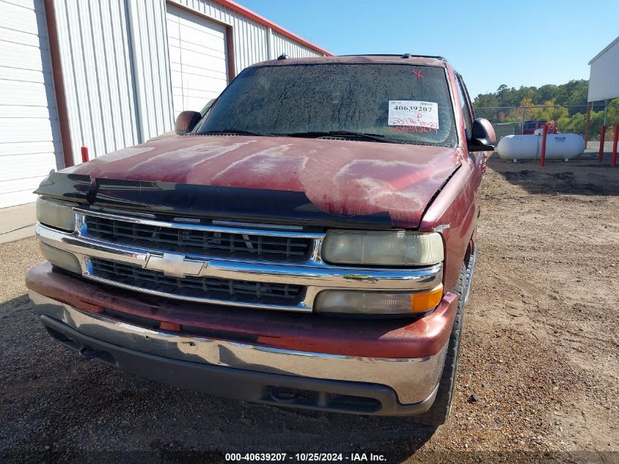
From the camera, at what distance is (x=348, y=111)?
114 inches

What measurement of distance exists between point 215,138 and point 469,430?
6.83 ft

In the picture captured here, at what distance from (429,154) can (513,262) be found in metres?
3.29

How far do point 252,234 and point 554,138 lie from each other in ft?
54.9

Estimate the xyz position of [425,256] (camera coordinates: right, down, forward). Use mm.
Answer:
(431, 92, 1711)

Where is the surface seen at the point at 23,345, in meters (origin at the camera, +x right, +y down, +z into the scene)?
(-1.96, 0.78, 3.16)

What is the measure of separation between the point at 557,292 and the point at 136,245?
3767 mm

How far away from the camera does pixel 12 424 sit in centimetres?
233

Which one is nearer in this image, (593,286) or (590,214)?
(593,286)

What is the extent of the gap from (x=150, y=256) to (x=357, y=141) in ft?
4.27

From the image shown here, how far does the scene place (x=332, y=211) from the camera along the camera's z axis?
5.47 feet

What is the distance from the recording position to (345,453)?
2149 mm

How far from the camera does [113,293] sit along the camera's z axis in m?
2.06

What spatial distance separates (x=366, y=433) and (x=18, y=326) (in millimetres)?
2721

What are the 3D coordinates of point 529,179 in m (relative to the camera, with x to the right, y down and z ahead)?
(5.79, -1.39, 12.17)

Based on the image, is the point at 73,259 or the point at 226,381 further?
the point at 73,259

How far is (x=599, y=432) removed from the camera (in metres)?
2.29

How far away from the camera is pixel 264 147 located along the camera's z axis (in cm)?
234

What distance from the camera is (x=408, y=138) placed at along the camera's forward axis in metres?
2.68

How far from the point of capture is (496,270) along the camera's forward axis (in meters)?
4.85

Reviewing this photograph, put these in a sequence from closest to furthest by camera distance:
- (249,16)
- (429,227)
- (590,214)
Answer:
(429,227)
(590,214)
(249,16)

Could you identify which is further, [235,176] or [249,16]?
[249,16]

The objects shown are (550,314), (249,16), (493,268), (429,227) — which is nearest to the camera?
(429,227)
